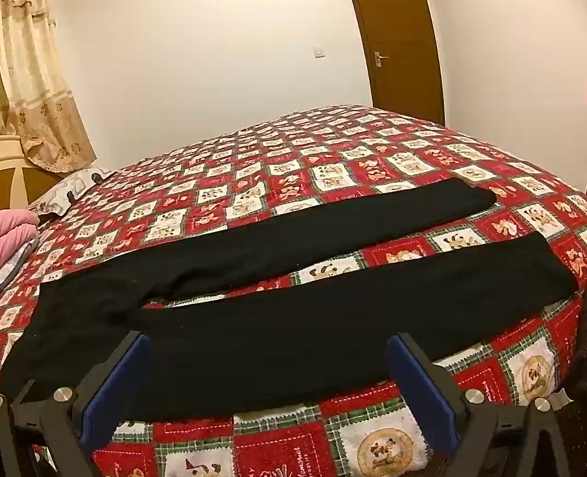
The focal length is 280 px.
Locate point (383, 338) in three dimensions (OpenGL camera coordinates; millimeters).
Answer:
(89, -96, -254)

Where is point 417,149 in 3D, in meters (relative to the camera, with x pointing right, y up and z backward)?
(0.334, 0.237, -0.679)

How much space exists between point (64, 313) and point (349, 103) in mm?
2652

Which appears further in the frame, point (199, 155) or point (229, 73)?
point (229, 73)

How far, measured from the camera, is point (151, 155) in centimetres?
219.0

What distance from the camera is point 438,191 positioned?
461 millimetres

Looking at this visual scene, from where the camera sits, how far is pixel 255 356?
0.26m

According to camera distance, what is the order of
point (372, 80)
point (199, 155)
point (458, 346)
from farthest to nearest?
point (372, 80), point (199, 155), point (458, 346)

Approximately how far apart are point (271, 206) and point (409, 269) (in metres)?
0.30

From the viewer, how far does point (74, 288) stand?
388 millimetres

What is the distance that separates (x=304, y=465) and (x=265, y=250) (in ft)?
0.93

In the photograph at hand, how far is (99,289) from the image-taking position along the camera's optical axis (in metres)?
0.38

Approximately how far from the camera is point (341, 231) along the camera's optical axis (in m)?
0.40

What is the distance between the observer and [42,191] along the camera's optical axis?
3.626ft

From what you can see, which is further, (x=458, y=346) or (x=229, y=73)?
(x=229, y=73)

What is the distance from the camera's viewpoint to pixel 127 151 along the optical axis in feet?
6.90

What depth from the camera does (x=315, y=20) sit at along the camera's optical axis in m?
1.97

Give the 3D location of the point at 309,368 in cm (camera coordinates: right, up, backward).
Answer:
(1.6, -12.0, -24.2)

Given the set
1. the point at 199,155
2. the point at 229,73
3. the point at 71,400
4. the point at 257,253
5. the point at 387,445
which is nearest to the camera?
the point at 71,400

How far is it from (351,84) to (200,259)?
251.4 centimetres

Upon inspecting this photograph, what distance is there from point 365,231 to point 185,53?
2353 mm

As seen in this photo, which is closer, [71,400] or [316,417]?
[71,400]

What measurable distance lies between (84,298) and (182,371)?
0.25m
